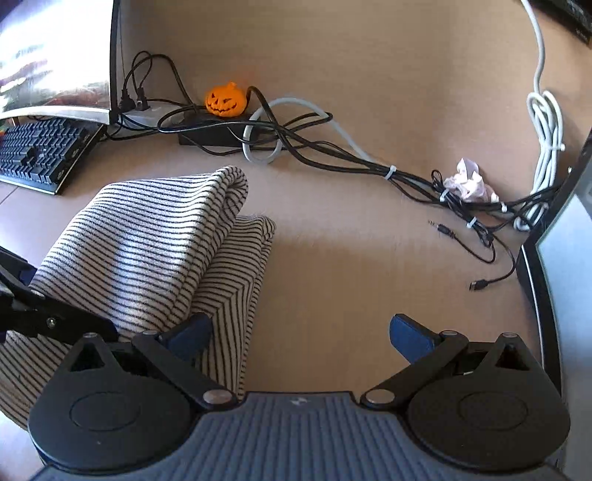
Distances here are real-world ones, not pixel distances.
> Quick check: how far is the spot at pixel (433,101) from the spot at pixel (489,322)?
251 mm
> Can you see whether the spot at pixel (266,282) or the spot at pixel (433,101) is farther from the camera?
The spot at pixel (433,101)
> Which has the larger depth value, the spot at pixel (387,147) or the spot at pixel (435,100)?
The spot at pixel (387,147)
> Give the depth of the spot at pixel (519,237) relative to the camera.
274 mm
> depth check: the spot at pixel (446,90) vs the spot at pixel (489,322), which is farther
The spot at pixel (446,90)
